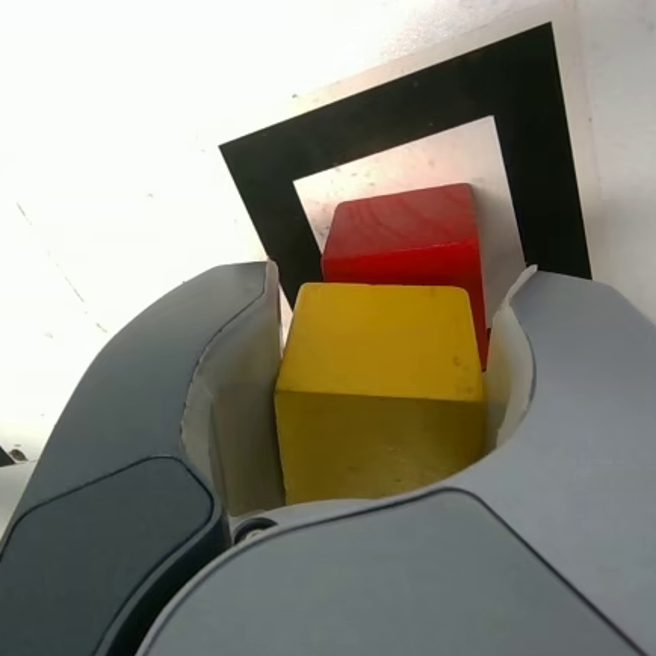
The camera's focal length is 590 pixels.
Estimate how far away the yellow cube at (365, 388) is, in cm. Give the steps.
True size ≈ 3.8 cm
Edge pixels: (276, 395), (481, 380)
Size in pixels = sqrt((481 - 276)^2 + (395 - 380)^2) = 206 px
Depth = focal length * true size / size in pixels = 590 * 3.8 / 206 = 10.9 cm
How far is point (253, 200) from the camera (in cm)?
19.2
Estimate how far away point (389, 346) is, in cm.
11.7
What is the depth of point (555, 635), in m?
0.050
